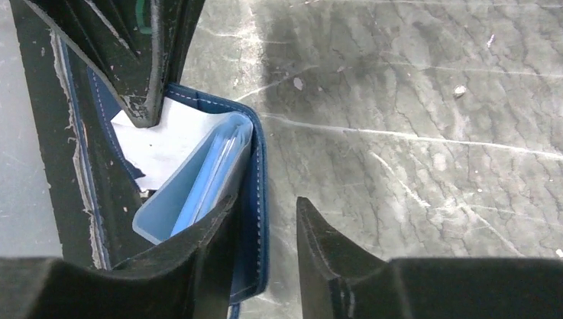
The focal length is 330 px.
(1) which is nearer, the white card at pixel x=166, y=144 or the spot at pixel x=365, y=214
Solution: The white card at pixel x=166, y=144.
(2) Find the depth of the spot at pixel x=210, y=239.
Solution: ~9.4 centimeters.
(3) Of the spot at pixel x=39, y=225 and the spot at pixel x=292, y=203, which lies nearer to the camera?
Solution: The spot at pixel x=292, y=203.
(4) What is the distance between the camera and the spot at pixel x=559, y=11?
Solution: ~16.6 centimeters.
